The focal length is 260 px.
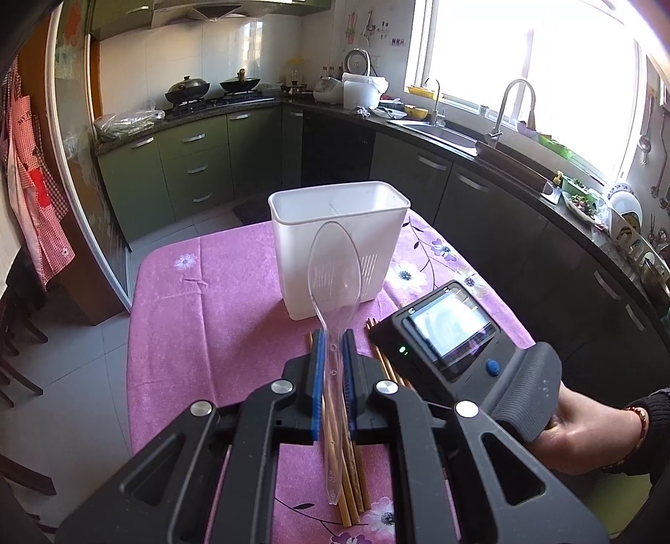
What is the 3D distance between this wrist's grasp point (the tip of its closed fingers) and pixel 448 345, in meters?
0.07

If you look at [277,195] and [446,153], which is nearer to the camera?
[277,195]

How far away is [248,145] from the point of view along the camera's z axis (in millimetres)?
1557

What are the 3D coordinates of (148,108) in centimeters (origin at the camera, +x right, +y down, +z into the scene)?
(-130.7, -118.6, 119.0)

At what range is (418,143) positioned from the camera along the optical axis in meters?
0.88

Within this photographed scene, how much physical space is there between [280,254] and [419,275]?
25.9cm

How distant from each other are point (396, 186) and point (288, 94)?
1.32 m

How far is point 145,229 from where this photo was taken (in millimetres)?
1435

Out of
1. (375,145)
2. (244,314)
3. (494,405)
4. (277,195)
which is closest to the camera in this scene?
(494,405)

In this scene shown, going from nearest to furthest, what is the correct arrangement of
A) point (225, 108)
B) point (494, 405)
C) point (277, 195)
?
point (494, 405)
point (277, 195)
point (225, 108)

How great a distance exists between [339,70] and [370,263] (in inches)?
76.43

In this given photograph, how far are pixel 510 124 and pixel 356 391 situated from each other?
1.58 metres

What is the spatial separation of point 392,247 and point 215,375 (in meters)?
0.26

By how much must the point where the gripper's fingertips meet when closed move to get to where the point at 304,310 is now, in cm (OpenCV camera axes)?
(-3.5, 1.1, 19.6)

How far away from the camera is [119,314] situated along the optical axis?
1.07 meters

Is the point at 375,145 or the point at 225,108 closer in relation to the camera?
the point at 375,145

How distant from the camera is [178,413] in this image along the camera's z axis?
0.23 metres

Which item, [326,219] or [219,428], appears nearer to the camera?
[219,428]

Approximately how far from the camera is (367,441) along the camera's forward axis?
0.216 feet

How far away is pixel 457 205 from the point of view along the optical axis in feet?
2.86

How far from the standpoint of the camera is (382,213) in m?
0.25

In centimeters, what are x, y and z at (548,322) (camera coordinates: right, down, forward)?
(80.5, 17.9, 69.2)

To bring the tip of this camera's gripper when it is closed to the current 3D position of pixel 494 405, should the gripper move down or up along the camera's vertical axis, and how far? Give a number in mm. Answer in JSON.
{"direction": "down", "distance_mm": 38}

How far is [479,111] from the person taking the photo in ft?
3.46

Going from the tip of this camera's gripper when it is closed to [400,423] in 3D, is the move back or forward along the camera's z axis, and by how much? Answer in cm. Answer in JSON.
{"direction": "back", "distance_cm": 6.9}

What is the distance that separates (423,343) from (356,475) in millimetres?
179

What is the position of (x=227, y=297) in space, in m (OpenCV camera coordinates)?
(-0.153, 0.034, 0.355)
